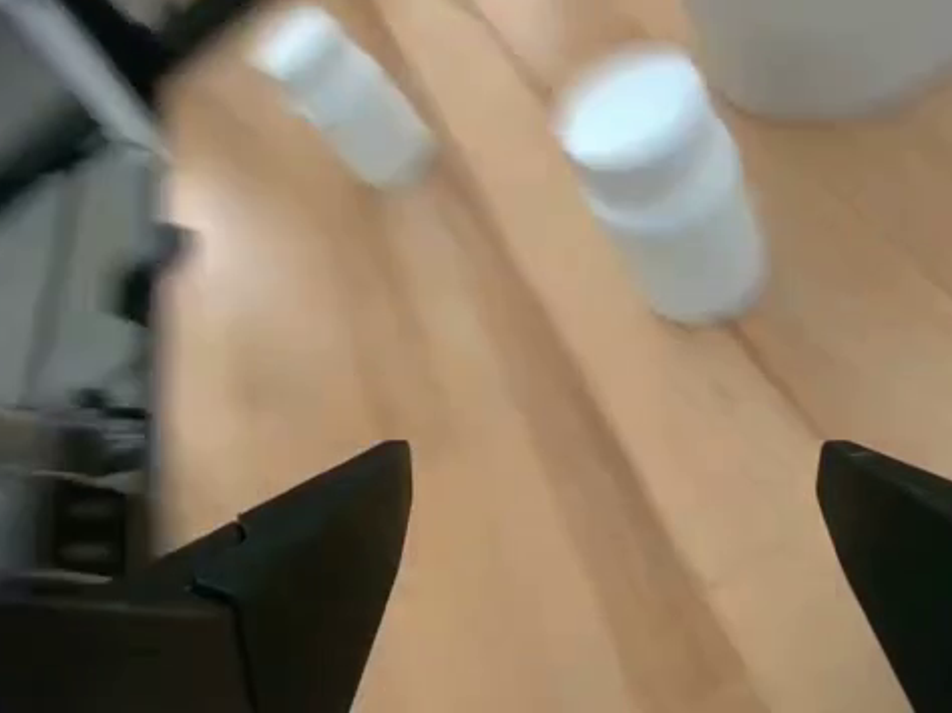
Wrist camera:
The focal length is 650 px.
gripper-frame in-plane gripper move to the bottle near (641, 131) = 1 centimeter right, then 5 centimeters up
remaining stroke from the jaw tips to the bottle near (641, 131) = 5 centimeters
